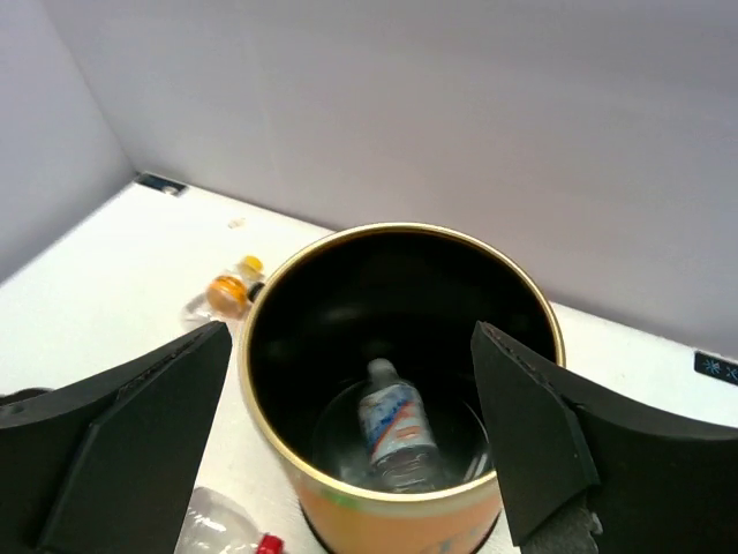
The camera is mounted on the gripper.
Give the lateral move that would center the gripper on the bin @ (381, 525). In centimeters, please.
1.4 centimeters right
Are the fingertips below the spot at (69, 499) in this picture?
no
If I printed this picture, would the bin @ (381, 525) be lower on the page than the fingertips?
yes
